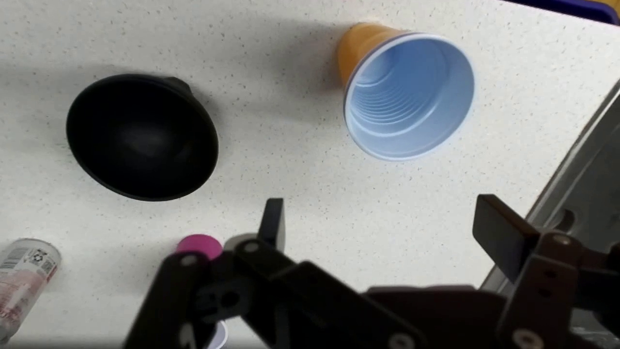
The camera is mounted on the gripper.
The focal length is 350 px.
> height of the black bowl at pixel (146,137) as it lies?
2.4 in
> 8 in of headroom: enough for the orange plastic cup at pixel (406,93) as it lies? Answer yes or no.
yes
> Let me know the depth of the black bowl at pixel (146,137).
14.0 in
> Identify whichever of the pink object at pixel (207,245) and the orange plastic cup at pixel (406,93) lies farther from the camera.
the pink object
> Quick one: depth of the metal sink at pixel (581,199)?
19.2 in
